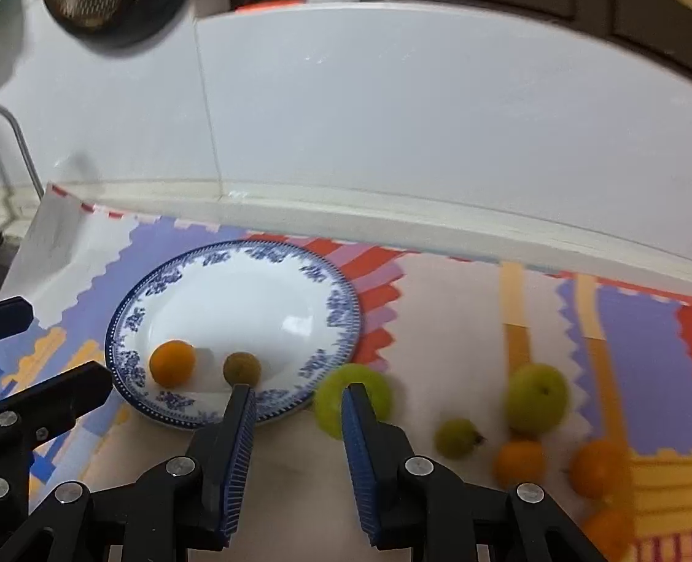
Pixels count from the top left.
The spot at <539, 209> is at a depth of 34 cm.
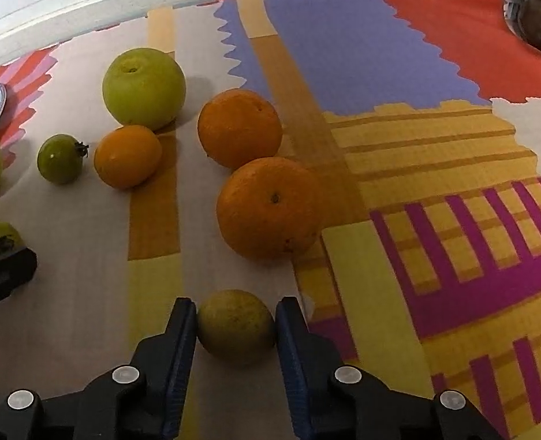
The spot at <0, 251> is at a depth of 13 cm.
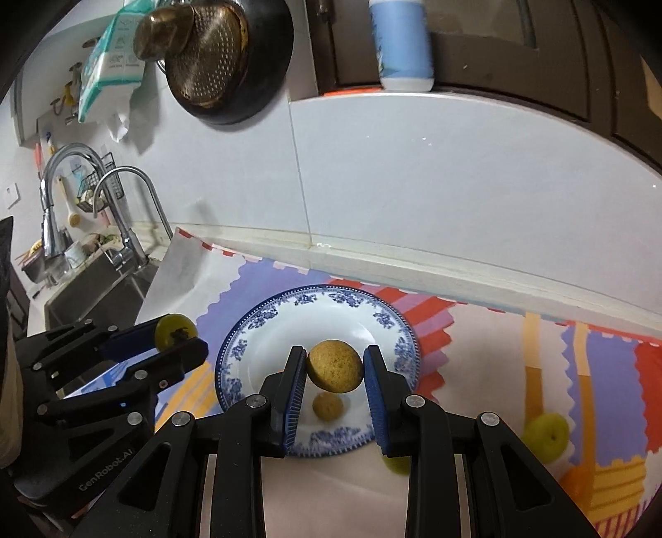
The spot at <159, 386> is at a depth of 9 cm.
